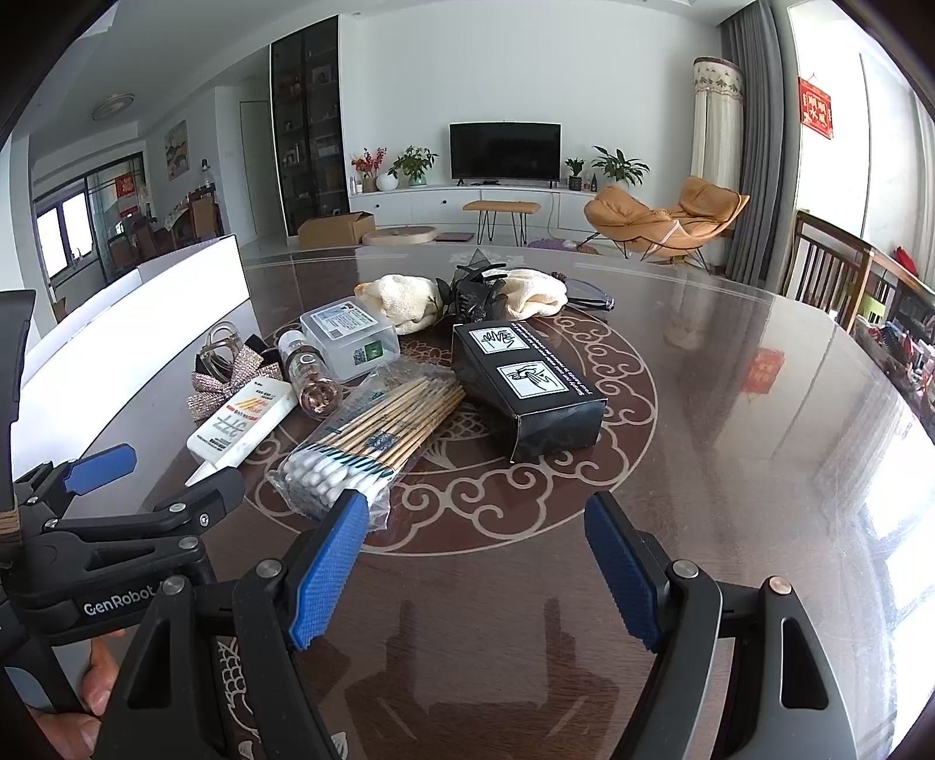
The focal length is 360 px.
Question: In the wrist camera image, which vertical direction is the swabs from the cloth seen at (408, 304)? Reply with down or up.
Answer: down

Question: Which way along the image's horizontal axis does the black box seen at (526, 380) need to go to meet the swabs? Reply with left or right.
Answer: left

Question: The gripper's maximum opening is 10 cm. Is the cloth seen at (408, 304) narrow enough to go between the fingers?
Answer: yep

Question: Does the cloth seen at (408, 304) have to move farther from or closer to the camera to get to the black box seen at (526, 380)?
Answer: closer

